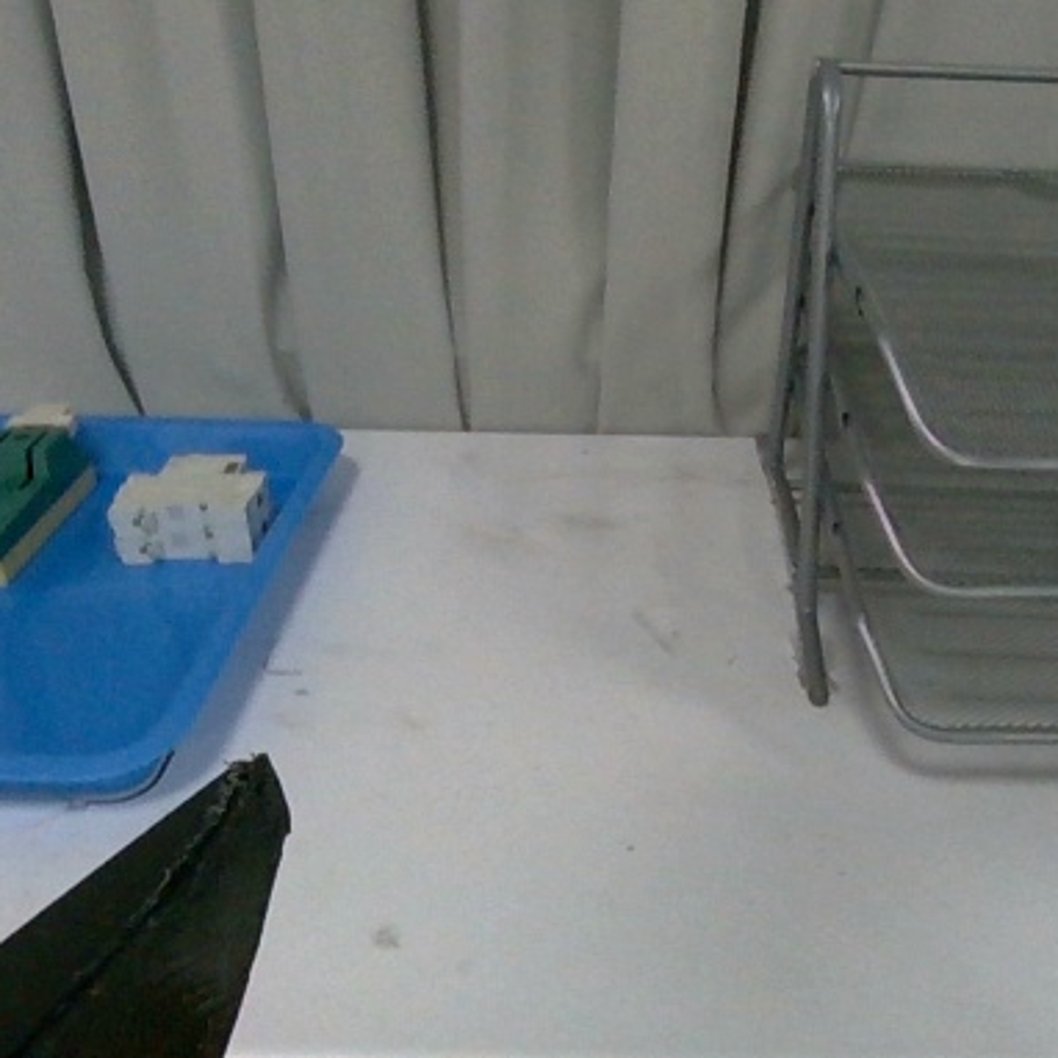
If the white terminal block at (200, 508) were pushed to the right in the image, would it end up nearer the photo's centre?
yes
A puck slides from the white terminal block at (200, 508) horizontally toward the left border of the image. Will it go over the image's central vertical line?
no
